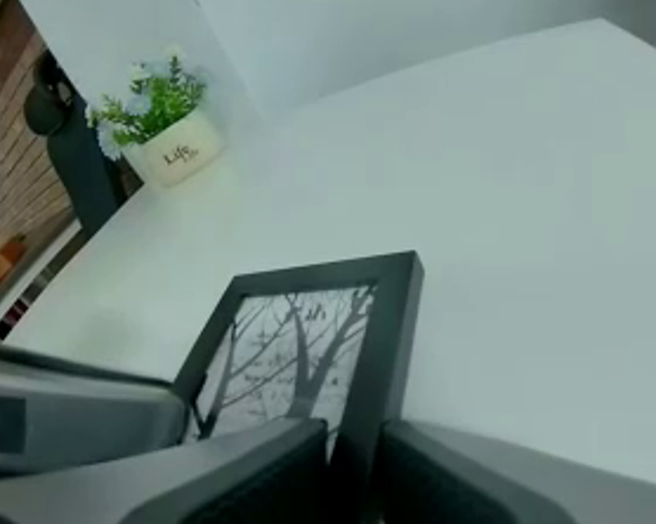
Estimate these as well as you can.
Operator: How far back from the lens is the surface at (251, 76)? Answer in cm.
Robot: That's 53.0 centimetres.
Operator: How far back from the lens is the surface at (473, 402)? Answer in cm.
Robot: That's 11.3 centimetres.
Operator: How far back from the lens is the surface at (454, 208)? Answer in cm.
Robot: That's 19.0 centimetres.
Operator: How far back from the lens is the surface at (395, 74)? Answer in cm.
Robot: That's 44.6 centimetres.
Operator: How far back from the lens is the surface at (418, 282)? Answer in cm.
Robot: That's 14.6 centimetres.
